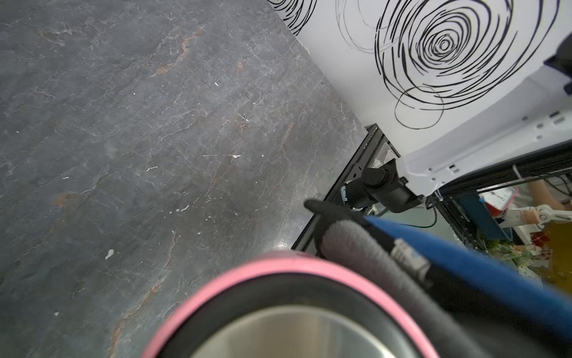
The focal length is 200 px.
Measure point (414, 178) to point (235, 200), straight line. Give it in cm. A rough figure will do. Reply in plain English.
Somewhere around 31 cm.
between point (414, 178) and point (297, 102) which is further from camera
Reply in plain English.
Point (297, 102) is the more distant one.
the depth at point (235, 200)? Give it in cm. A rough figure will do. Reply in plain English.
Point (235, 200) sits about 35 cm away.
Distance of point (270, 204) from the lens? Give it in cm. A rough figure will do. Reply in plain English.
38 cm or so.
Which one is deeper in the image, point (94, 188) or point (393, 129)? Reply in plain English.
It's point (393, 129).
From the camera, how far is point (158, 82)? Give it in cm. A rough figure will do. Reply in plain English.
35 cm from the camera.
